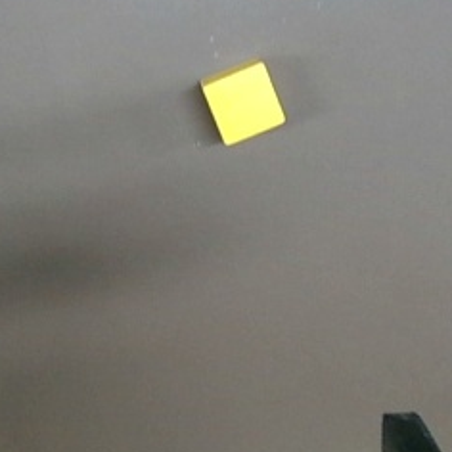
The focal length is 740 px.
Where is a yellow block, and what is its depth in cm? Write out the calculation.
Location: (240, 96)
Opposite edges: (230, 70), (256, 134)
Apparent size = √((256 − 230)² + (134 − 70)²) = 69 px
Actual size ≈ 5.6 cm
Distance from the camera = focal length × actual size / apparent size = 740 × 5.6 / 69 = 60.1 cm
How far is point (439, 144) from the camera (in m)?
0.634
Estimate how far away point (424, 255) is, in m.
0.654
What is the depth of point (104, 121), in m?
0.619
